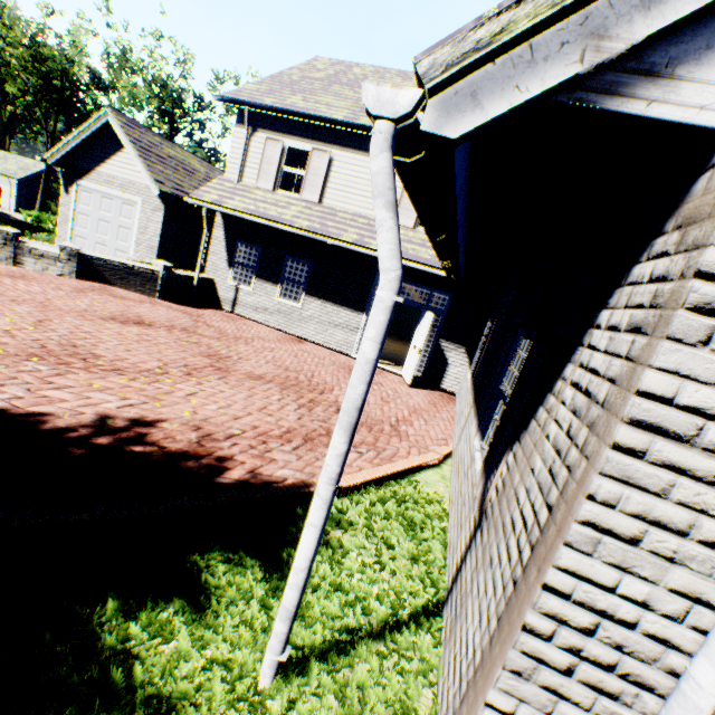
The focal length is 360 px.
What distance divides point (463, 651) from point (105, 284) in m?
12.1

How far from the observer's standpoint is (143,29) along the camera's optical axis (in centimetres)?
3747

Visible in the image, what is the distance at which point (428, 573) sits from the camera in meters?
3.46

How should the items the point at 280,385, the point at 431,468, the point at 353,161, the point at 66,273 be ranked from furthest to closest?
the point at 353,161
the point at 66,273
the point at 280,385
the point at 431,468

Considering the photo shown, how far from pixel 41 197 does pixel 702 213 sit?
147 feet

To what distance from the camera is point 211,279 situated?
13.3 meters

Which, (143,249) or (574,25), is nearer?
(574,25)

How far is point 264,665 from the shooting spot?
7.07 ft

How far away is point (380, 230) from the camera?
1628mm

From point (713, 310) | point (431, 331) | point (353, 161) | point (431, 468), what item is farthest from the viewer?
point (431, 331)

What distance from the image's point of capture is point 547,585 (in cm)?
158

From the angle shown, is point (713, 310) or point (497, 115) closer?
point (713, 310)

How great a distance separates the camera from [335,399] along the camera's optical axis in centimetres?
764

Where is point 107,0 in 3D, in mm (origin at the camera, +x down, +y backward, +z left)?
(-32761, -32812, 22917)

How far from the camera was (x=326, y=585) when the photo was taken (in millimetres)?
2955

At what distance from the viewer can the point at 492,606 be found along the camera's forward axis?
2074 mm

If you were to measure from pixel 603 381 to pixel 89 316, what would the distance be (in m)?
8.76

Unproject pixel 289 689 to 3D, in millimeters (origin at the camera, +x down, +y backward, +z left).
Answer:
(2039, -2193, 415)

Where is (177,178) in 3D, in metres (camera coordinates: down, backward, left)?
(-7.20, -14.36, 7.25)

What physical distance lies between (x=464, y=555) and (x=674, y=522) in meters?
2.04

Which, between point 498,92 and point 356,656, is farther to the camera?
point 356,656

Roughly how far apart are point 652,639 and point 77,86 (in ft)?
138

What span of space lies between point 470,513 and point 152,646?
2.67 metres
